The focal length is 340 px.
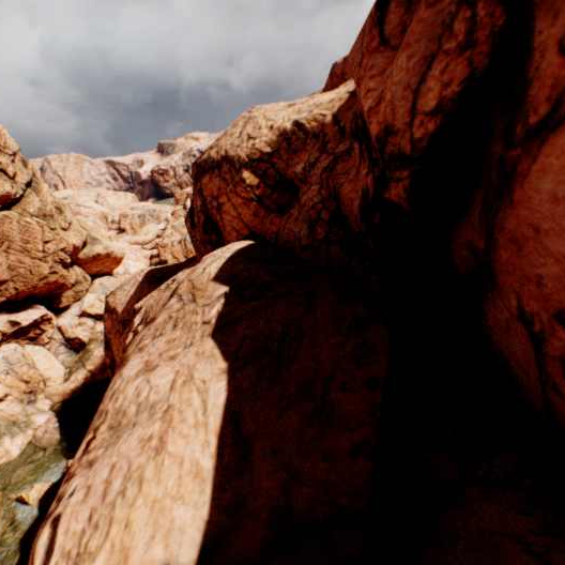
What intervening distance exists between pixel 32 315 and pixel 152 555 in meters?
40.4

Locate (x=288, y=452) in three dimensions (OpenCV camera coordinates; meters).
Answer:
(0.11, 3.43, 7.04)

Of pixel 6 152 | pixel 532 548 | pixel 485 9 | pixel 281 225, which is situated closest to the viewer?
pixel 532 548

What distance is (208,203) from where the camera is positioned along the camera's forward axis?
61.2 ft

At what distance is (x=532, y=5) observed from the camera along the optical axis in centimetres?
550

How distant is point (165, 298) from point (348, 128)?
1034 cm

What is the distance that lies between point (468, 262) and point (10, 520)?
3340cm

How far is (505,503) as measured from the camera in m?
6.33

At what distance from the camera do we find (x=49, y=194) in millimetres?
42206

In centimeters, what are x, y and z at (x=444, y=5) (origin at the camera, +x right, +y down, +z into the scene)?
(323, -552, 674)

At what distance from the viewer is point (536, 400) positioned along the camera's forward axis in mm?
7353

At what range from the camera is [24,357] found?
3587 centimetres

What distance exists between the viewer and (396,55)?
812cm

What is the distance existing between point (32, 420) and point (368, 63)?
41304mm

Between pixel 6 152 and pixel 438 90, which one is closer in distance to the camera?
pixel 438 90

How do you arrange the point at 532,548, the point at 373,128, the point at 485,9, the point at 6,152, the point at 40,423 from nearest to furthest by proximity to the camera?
1. the point at 532,548
2. the point at 485,9
3. the point at 373,128
4. the point at 40,423
5. the point at 6,152

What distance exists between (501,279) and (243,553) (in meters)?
7.65

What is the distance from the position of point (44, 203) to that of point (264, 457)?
46454mm

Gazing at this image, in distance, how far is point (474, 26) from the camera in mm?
6253

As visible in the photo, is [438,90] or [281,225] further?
[281,225]

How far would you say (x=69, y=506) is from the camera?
24.8 ft

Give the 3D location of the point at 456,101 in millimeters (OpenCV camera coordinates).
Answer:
(3601, -3774, 7069)

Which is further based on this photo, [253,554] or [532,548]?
[253,554]
